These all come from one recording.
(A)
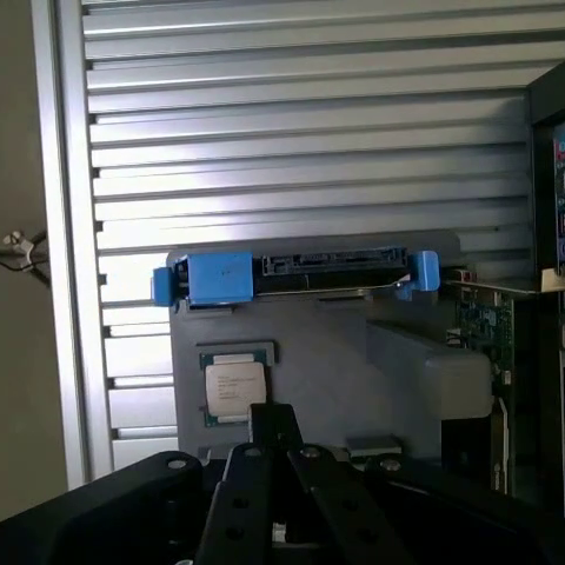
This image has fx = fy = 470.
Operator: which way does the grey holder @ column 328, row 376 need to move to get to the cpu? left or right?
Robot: left
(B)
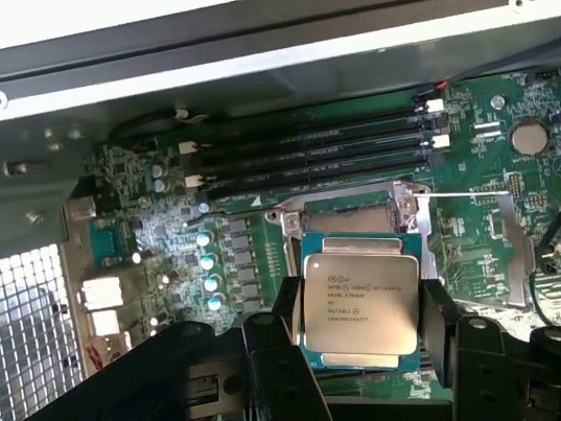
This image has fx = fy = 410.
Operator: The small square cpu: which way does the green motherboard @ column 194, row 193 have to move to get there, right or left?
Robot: right
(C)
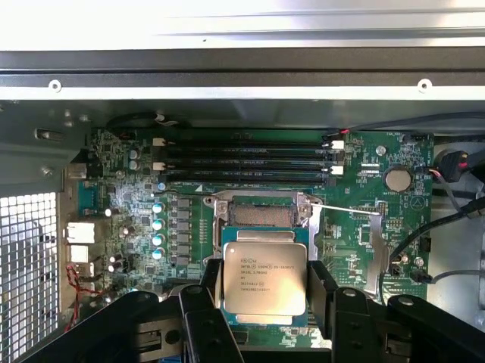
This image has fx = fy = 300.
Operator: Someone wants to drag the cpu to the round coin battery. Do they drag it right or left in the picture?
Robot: right
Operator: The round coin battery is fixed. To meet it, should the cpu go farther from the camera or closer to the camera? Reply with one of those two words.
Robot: farther
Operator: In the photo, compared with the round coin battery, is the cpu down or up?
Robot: down
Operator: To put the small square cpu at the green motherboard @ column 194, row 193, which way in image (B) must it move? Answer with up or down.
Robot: up
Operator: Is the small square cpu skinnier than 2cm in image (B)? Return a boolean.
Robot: false
